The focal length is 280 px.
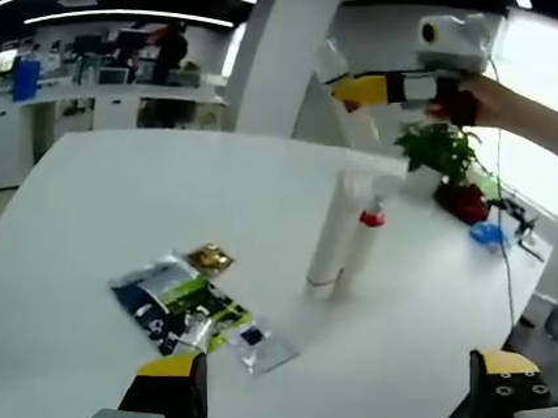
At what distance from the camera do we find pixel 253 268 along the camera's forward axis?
1.302ft

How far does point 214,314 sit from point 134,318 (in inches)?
3.81

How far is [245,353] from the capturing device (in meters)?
0.263

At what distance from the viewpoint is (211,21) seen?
4839 millimetres

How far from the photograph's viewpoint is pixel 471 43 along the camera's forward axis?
0.198m

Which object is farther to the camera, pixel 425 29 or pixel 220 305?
pixel 220 305

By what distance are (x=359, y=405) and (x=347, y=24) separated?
3897mm

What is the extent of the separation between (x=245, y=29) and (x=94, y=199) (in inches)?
114.37

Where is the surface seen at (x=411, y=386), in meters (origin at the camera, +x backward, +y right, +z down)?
(-0.246, 0.147, 0.207)

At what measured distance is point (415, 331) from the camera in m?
0.332

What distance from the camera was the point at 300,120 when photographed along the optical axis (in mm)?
3652

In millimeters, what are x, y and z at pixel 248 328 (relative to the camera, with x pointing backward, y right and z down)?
(-293, -39, 134)

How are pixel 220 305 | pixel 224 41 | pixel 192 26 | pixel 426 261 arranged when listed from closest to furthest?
pixel 220 305, pixel 426 261, pixel 192 26, pixel 224 41

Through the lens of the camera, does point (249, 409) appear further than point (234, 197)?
No

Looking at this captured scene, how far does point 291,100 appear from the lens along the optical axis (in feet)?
9.408

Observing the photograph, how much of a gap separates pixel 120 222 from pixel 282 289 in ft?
0.980

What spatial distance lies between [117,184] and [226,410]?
1.671ft

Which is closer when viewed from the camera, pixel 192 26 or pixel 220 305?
pixel 220 305

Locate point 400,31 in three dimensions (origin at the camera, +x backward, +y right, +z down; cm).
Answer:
(-238.1, 121.5, -201.6)

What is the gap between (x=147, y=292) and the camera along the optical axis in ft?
0.992

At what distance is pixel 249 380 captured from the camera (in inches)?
9.21

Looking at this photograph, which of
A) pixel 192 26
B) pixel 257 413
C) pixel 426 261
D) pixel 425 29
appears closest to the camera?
pixel 257 413

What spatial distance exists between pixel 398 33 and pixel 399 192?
8.311 ft
